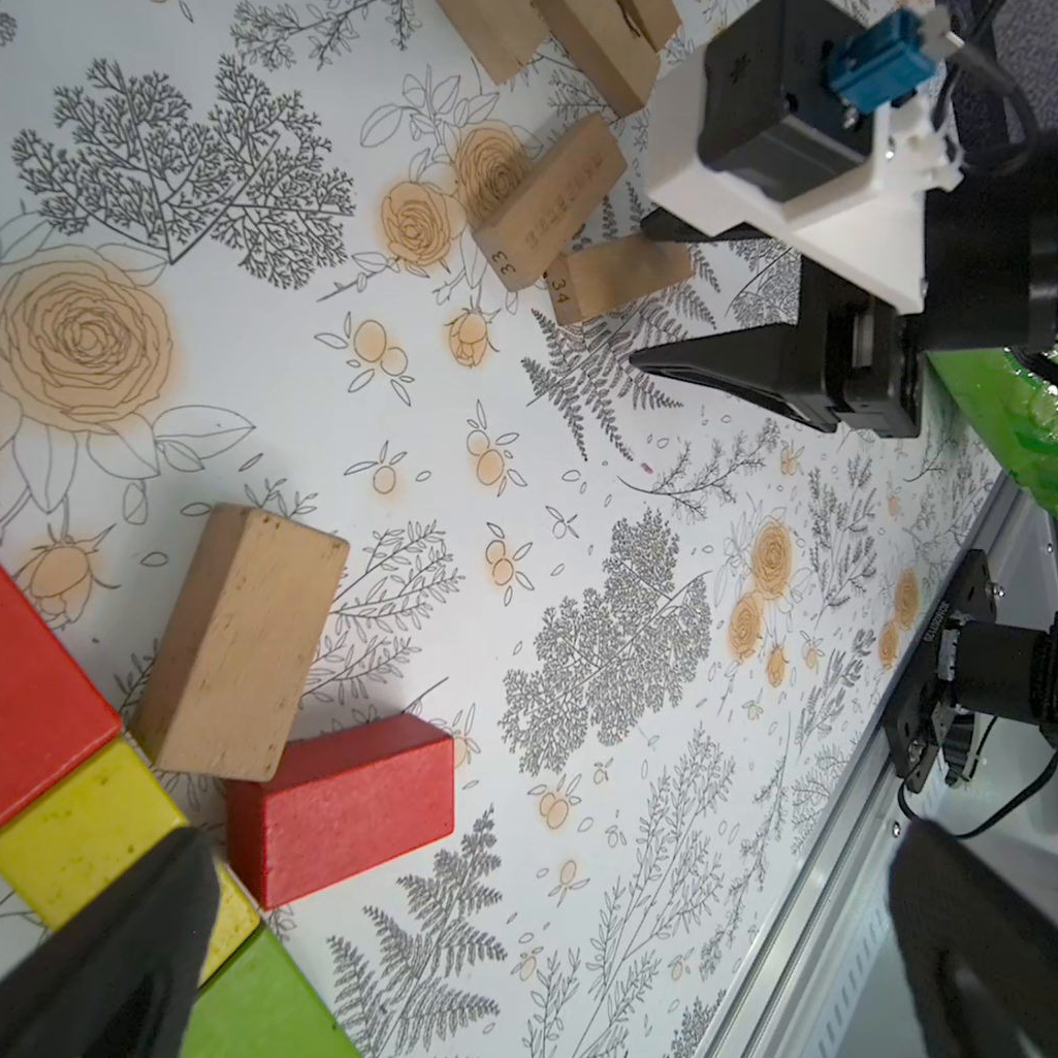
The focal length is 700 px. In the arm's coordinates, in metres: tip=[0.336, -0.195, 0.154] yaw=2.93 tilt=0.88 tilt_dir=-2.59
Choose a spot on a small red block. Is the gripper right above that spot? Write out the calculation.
Small red block: at (341, 808)
Where the gripper would land: (265, 710)
Error right in the picture ≈ 0.022 m
Error up in the picture ≈ -0.028 m
Picture right, in the arm's axes = (cos(yaw), sin(yaw)) = (cos(2.93), sin(2.93)) = (-0.978, 0.210)
Picture up, in the arm's axes = (-sin(yaw), cos(yaw)) = (-0.210, -0.978)
Move = error right × picture right + error up × picture up = 0.022 × (-0.978, 0.210) + (-0.028) × (-0.210, -0.978) = (-0.016, 0.032) m
Target = tip + move = (0.336, -0.195) + (-0.016, 0.032) = (0.320, -0.163) m
Distance to move = √((-0.016)² + 0.032²) = 0.036 m
Lined up (within 0.02 m)? 0.036 ≥ 0.02, so no
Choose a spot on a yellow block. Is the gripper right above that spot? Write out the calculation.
Yellow block: at (76, 839)
Where the gripper would land: (265, 710)
Error right in the picture ≈ -0.038 m
Error up in the picture ≈ -0.019 m
Picture right, in the arm's axes = (cos(yaw), sin(yaw)) = (cos(2.93), sin(2.93)) = (-0.978, 0.210)
Picture up, in the arm's axes = (-sin(yaw), cos(yaw)) = (-0.210, -0.978)
Move = error right × picture right + error up × picture up = -0.038 × (-0.978, 0.210) + (-0.019) × (-0.210, -0.978) = (0.041, 0.011) m
Target = tip + move = (0.336, -0.195) + (0.041, 0.011) = (0.377, -0.184) m
Distance to move = √(0.041² + 0.011²) = 0.042 m
Lined up (within 0.02 m)? 0.042 ≥ 0.02, so no
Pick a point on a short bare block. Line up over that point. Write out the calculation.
Short bare block: at (237, 648)
Where the gripper would land: (265, 710)
Error right in the picture ≈ -0.007 m
Error up in the picture ≈ 0.016 m
Picture right, in the arm's axes = (cos(yaw), sin(yaw)) = (cos(2.93), sin(2.93)) = (-0.978, 0.210)
Picture up, in the arm's axes = (-sin(yaw), cos(yaw)) = (-0.210, -0.978)
Move = error right × picture right + error up × picture up = -0.007 × (-0.978, 0.210) + 0.016 × (-0.210, -0.978) = (0.003, -0.017) m
Target = tip + move = (0.336, -0.195) + (0.003, -0.017) = (0.339, -0.212) m
Distance to move = √(0.003² + (-0.017)²) = 0.017 m
Lined up to begin with (within 0.02 m)? 0.017 < 0.02, so yes
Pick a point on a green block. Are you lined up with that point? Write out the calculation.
Green block: at (274, 1026)
Where the gripper would land: (265, 710)
Error right in the picture ≈ 0.007 m
Error up in the picture ≈ -0.073 m
Picture right, in the arm's axes = (cos(yaw), sin(yaw)) = (cos(2.93), sin(2.93)) = (-0.978, 0.210)
Picture up, in the arm's axes = (-sin(yaw), cos(yaw)) = (-0.210, -0.978)
Move = error right × picture right + error up × picture up = 0.007 × (-0.978, 0.210) + (-0.073) × (-0.210, -0.978) = (0.008, 0.073) m
Target = tip + move = (0.336, -0.195) + (0.008, 0.073) = (0.344, -0.122) m
Distance to move = √(0.008² + 0.073²) = 0.073 m
Lined up (within 0.02 m)? 0.073 ≥ 0.02, so no
